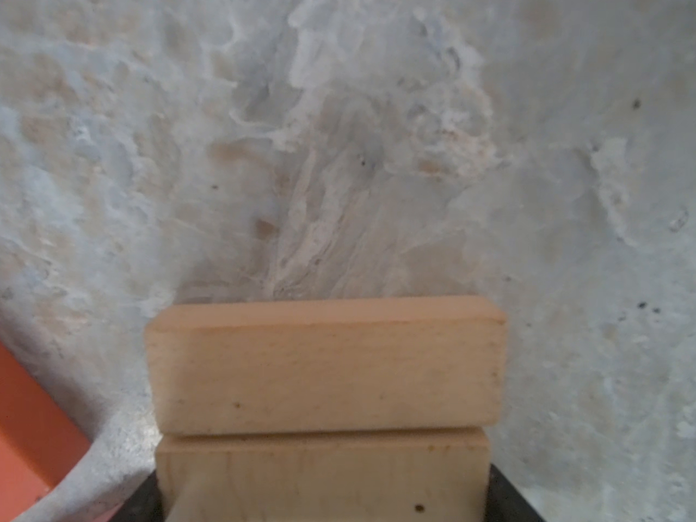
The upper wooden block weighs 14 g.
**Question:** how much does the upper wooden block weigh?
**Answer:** It weighs 14 g.

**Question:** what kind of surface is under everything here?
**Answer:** Mottled grey, stone-look surface

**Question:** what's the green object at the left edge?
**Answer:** It's orange-red, not green.

**Question:** how far away is the tan bar at (319, 512) from the camera in this shot
**Answer:** around 3.1 inches

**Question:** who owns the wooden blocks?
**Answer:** I can't tell who owns them from the photo.

